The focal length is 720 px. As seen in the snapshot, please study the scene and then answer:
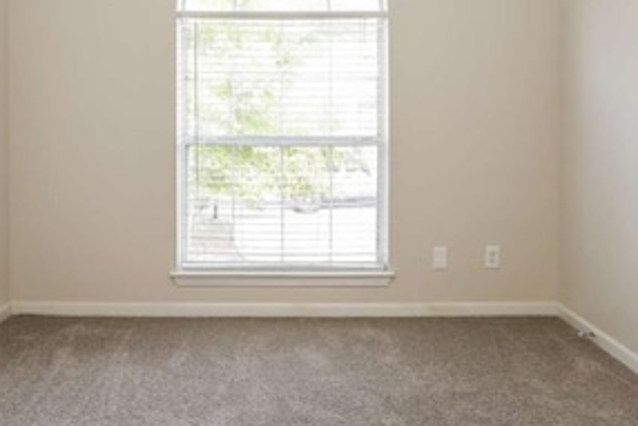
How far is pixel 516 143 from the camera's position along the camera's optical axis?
4158 mm

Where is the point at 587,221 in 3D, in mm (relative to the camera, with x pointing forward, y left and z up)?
(3885, -1398, -31)

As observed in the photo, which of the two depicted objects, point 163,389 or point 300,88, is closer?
point 163,389

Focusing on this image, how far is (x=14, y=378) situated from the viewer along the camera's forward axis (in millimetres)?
3158

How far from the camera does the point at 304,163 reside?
4.19m

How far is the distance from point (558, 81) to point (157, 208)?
94.4 inches

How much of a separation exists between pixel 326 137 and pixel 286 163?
28 cm

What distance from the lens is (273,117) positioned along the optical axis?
4137 mm

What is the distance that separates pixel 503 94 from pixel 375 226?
3.44 feet

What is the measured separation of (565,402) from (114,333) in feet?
7.20

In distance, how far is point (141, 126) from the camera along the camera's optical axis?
3.98 metres

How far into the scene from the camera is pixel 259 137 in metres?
4.13

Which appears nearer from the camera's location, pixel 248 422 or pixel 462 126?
pixel 248 422

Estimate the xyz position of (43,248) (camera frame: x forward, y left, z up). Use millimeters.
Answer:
(4069, 1580, -198)

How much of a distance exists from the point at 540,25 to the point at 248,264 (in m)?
2.16

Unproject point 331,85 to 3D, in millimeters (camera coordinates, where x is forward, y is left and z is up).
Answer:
(4128, -68, 746)

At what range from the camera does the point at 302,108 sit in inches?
163

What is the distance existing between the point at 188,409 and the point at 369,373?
856 mm

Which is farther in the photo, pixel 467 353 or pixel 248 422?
pixel 467 353

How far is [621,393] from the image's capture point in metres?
3.15

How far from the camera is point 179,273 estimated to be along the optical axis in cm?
412
